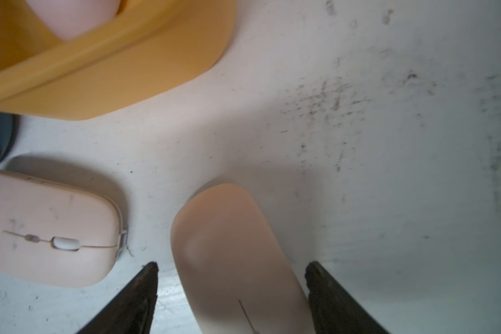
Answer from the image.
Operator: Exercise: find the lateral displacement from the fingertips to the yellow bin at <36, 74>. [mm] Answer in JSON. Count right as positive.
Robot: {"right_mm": -63}
